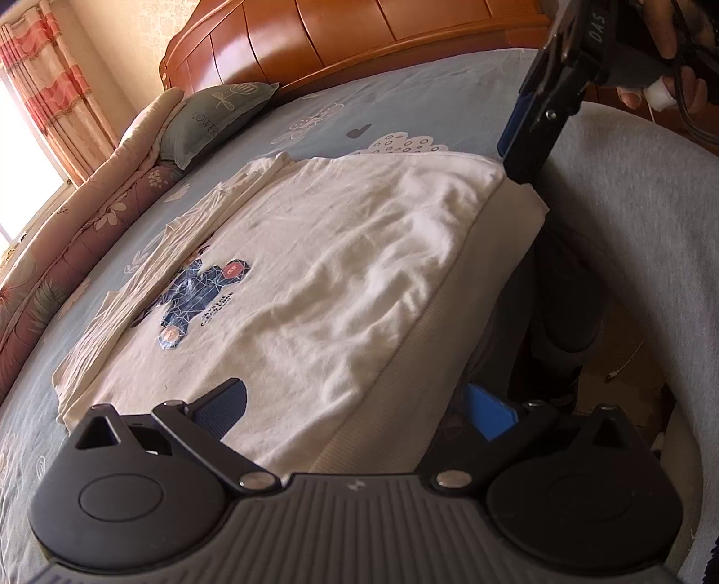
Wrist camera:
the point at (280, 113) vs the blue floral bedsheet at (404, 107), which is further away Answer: The point at (280, 113) is further away.
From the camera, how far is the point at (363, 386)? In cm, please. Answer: About 14.9 cm from the camera.
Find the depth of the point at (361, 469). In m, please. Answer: The point at (361, 469) sits about 0.137 m away.
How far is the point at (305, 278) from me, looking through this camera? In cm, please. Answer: Looks like 22.4 cm.
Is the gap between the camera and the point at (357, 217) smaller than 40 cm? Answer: yes
